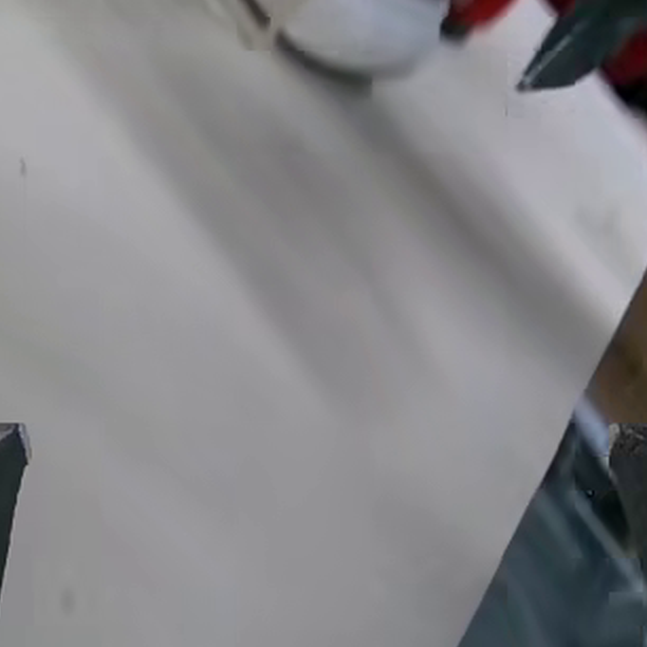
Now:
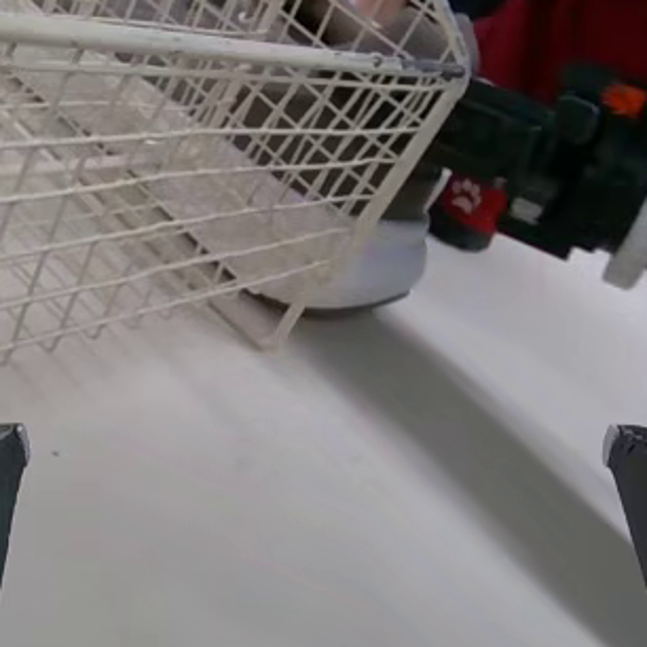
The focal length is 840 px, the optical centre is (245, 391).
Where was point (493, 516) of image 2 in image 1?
[459, 268]
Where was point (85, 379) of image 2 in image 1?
[177, 85]
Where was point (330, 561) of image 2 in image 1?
[355, 273]
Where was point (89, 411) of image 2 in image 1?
[184, 114]
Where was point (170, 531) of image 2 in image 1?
[249, 224]
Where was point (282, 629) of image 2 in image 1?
[328, 312]
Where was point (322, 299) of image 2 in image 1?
[349, 57]
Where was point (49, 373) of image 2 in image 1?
[151, 73]
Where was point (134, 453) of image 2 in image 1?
[219, 157]
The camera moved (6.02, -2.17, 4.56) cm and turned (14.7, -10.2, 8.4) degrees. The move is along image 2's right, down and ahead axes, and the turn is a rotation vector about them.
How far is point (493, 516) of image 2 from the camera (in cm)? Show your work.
In image 1: (459, 268)
Lens distortion: small
Without the rotation = (459, 268) rotated by (-14.7, 10.2, -8.4) degrees = (619, 441)
Parallax in x = 619 - 493 = 126 px
Pixels from centre = 619 - 245 = 374 px
Depth = (focal length * move right - pixels from centre * move ahead) / parallax = (840 * 6.02 - 374 * 4.56) / 126 = (5056.8 - 1705.44) / 126 = 3351.36 / 126 = 26.6 cm
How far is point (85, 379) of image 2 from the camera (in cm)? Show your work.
In image 1: (177, 85)
Lens distortion: small
Without the rotation = (177, 85) rotated by (-14.7, 10.2, -8.4) degrees = (301, 315)
Parallax in x = 301 - 85 = 216 px
Pixels from centre = 301 - 245 = 56 px
Depth = (focal length * move right - pixels from centre * move ahead) / parallax = (840 * 6.02 - 56 * 4.56) / 216 = (5056.8 - 255.36) / 216 = 4801.44 / 216 = 22.2 cm
